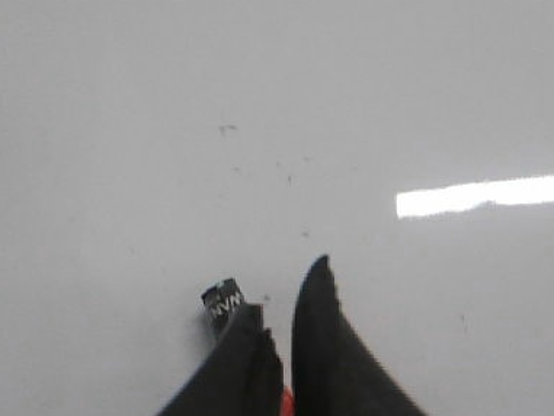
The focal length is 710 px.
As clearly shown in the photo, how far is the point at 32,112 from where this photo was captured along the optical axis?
39.6cm

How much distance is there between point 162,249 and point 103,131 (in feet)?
0.24

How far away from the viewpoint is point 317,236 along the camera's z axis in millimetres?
377

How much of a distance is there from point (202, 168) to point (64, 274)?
0.10 meters

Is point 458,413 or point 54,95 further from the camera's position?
point 54,95

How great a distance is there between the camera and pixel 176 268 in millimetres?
384

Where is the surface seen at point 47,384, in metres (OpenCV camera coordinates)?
(-0.123, 0.094, 0.388)

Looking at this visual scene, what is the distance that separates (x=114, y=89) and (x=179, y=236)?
3.48 inches

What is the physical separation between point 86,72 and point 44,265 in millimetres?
108

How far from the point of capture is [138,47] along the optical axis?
39.0 cm

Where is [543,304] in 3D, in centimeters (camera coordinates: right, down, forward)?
(13.5, 4.9, 36.4)

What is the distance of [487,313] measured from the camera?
1.201 feet

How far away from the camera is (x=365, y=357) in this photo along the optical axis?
0.10 meters

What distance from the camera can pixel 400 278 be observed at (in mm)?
372

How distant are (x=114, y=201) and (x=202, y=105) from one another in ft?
0.23

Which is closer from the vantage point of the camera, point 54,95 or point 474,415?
point 474,415

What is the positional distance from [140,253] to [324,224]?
3.97 inches

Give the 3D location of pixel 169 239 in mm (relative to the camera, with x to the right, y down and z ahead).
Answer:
(-58, 17, 385)

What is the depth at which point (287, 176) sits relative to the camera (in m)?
0.38

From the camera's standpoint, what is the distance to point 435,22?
0.37 meters
